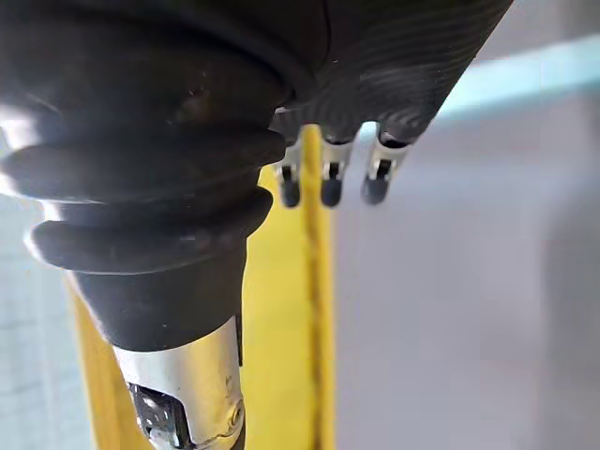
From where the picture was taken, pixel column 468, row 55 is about 7.6 cm away.
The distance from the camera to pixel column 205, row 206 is 6.1 cm.
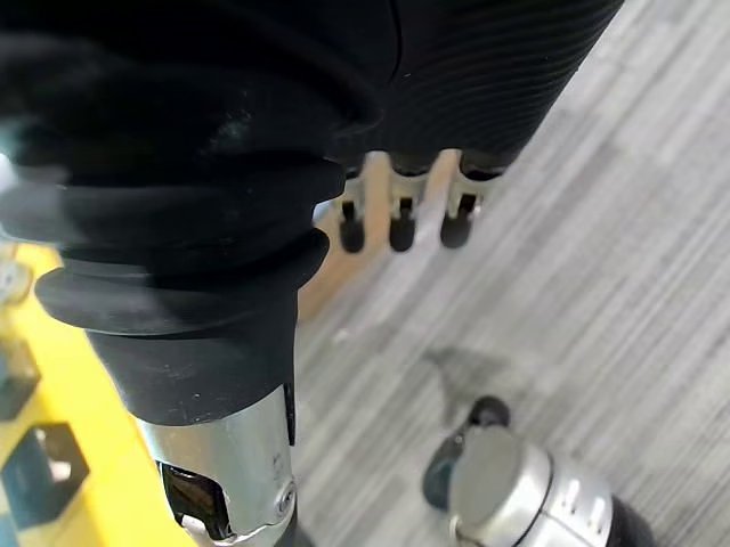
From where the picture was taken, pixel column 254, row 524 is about 9.3 cm away.
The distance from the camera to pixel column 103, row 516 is 49.0 cm.
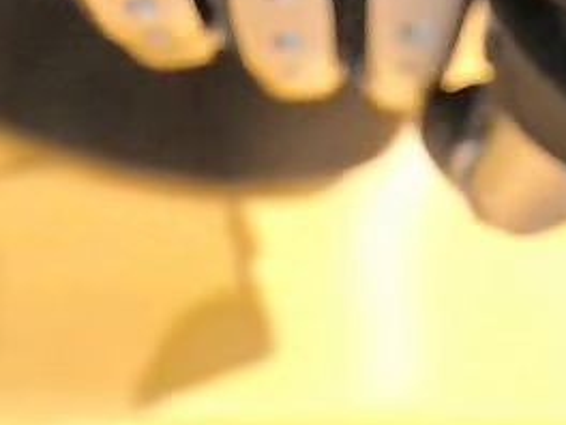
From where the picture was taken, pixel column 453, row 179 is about 10.2 cm away.
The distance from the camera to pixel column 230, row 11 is 9.8 cm.
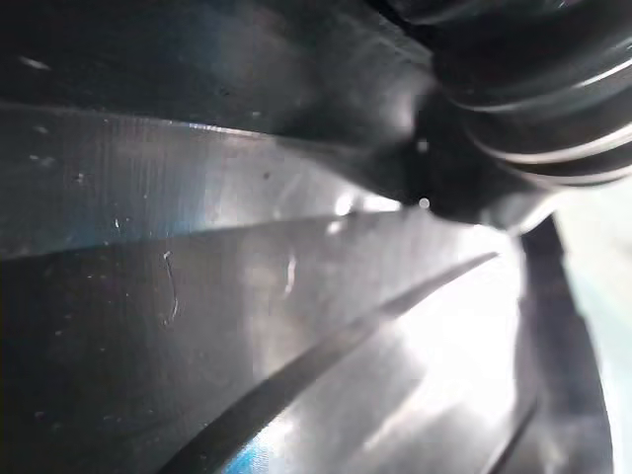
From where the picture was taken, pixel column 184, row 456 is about 6.9 cm away.
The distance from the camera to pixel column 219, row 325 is 7.8 cm.
